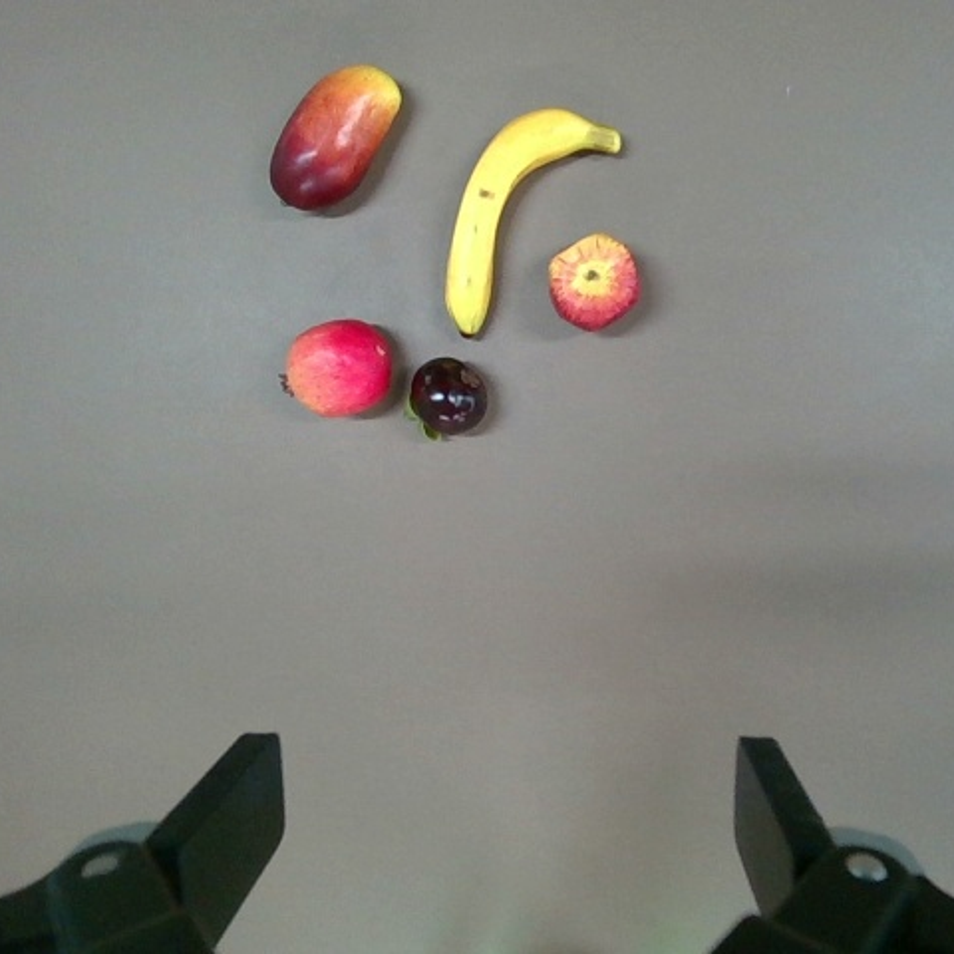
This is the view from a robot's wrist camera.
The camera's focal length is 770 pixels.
Q: Do we move right or left to line up with the dark fruit at (446, 388)?
A: left
Q: Robot self-check: advance 25 cm in gripper direction; still short of the dark fruit at (446, 388)?
A: yes
